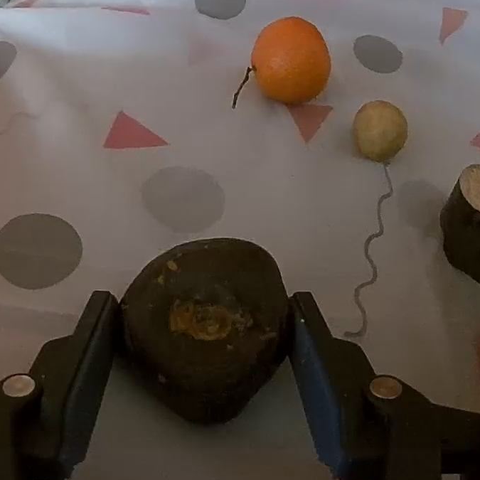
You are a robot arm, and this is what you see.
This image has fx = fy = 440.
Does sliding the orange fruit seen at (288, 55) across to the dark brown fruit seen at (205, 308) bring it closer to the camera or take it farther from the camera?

Closer.

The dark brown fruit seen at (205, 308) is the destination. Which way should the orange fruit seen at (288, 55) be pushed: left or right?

Left.

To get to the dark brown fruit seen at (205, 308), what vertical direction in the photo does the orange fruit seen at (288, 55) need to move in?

Down.

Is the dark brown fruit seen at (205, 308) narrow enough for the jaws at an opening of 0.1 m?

Yep.

